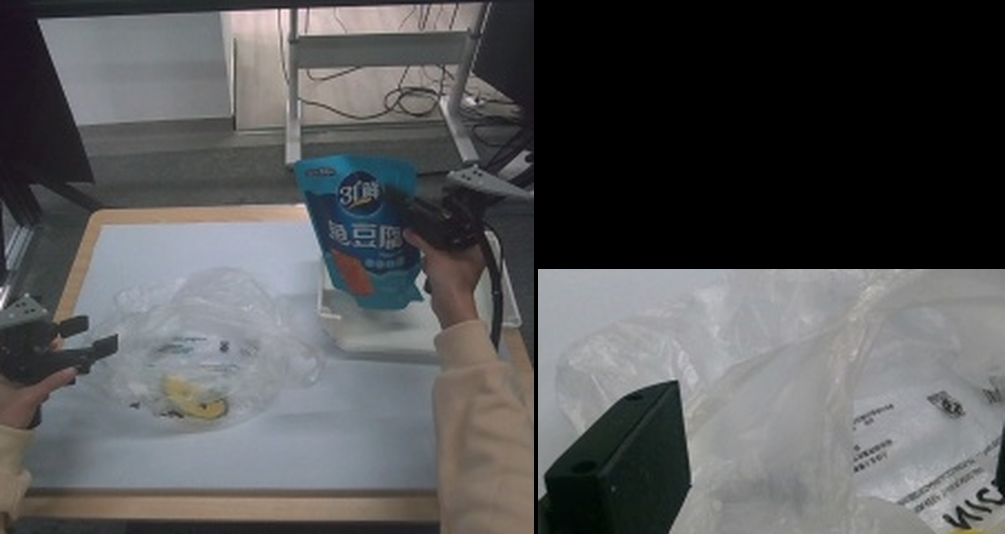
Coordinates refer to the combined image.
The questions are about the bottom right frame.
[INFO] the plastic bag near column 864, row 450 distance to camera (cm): 24.2
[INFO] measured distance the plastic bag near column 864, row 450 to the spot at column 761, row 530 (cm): 7.3
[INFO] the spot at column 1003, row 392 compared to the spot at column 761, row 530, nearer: spot at column 761, row 530
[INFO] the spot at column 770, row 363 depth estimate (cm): 25.6
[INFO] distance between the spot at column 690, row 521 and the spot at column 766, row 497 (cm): 3.4
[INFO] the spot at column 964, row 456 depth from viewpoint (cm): 24.9
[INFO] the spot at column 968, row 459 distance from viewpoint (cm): 24.9
